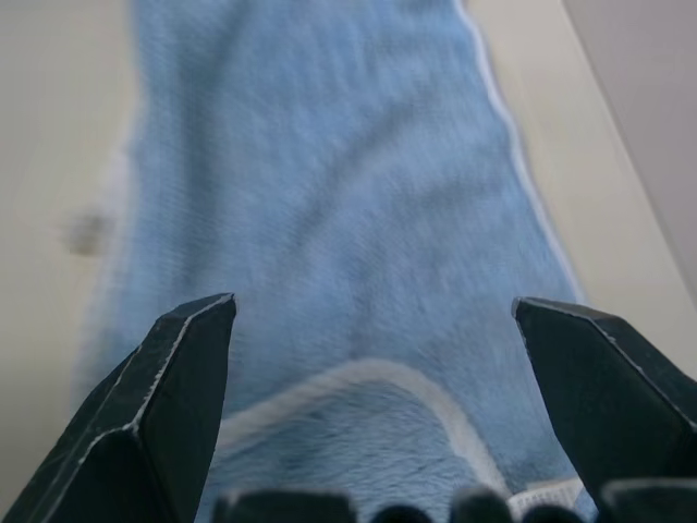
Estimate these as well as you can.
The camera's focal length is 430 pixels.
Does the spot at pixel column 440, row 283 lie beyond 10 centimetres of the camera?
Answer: yes
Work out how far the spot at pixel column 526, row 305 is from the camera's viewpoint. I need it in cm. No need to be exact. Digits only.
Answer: 10
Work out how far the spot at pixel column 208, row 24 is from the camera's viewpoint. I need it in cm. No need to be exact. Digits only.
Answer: 21
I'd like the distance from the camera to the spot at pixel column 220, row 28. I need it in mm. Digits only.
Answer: 214
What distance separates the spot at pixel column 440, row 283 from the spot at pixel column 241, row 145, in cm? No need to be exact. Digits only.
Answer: 11
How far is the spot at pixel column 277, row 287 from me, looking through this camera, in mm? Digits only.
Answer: 170
